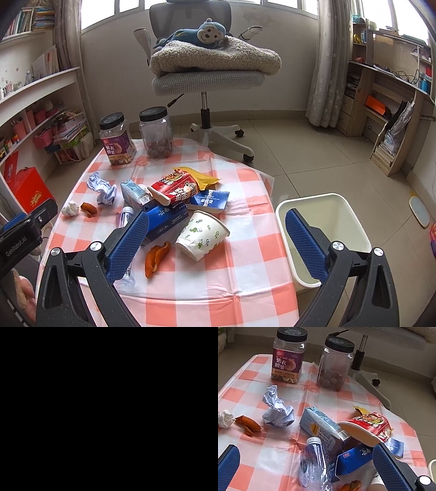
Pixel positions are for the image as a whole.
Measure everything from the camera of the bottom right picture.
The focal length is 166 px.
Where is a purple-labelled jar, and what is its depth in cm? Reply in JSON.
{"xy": [288, 358], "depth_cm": 48.0}
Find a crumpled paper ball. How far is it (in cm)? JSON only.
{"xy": [278, 409], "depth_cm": 34.9}
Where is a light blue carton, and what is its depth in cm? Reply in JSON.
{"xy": [320, 425], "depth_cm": 34.9}
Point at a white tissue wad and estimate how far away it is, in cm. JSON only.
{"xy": [220, 419], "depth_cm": 33.4}
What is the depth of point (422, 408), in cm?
104.3
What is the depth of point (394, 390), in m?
1.157
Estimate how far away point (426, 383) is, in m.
1.383
